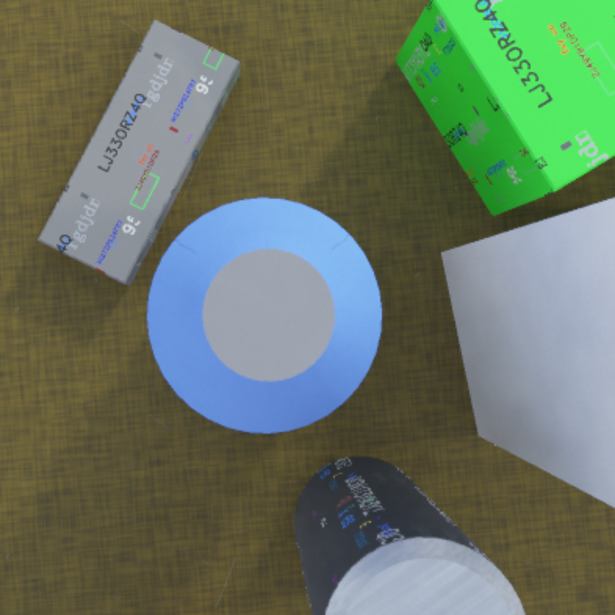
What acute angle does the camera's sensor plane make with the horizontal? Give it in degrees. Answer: 4 degrees
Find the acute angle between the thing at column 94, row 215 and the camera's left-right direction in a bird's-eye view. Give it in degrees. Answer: 63 degrees
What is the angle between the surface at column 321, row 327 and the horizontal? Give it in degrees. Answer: 0 degrees
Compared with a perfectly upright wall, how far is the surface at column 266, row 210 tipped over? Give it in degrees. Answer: 32 degrees
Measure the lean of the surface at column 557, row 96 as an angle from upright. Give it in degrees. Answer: 90 degrees
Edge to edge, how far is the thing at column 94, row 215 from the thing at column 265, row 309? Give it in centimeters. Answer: 1.9cm
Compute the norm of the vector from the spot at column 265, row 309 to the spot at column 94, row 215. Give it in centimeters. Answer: 16.0cm
